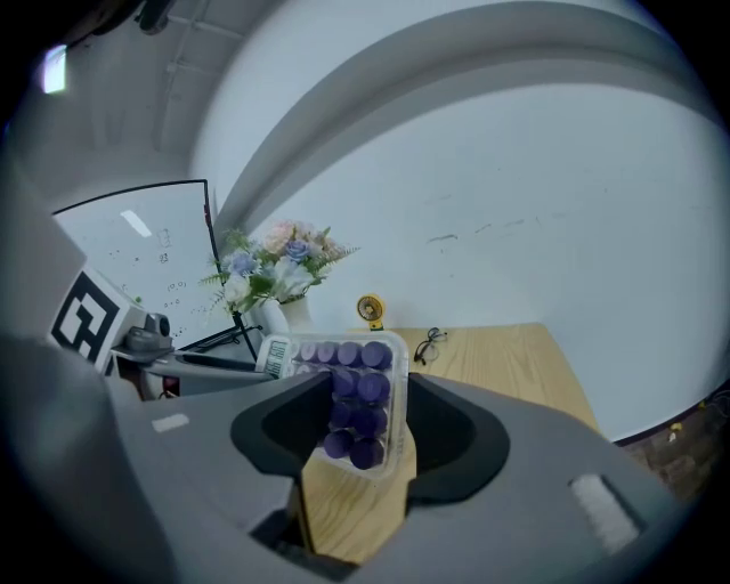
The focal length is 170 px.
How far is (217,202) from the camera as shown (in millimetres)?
724

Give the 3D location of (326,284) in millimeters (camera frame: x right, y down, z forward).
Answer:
(-154, -14, 649)

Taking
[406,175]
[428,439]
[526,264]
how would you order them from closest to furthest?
1. [428,439]
2. [526,264]
3. [406,175]

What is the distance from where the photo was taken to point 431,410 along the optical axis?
0.078 metres

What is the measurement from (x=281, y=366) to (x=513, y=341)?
1.396 feet

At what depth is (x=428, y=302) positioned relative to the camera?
18.32 inches

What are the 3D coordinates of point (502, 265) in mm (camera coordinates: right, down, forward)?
(318, -54, 342)

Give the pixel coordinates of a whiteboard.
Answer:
(132, 257)

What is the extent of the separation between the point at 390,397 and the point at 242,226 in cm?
123.5

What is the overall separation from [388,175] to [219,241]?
1.423m

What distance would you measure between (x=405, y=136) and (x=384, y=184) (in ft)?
0.468

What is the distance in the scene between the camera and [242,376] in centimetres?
10.9

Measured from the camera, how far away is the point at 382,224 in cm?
47.0

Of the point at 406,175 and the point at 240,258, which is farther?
the point at 406,175

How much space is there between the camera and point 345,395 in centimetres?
10.2

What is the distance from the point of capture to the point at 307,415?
7.9 cm

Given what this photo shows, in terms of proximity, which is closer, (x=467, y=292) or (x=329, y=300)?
(x=467, y=292)

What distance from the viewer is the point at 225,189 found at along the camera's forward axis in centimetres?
63.5
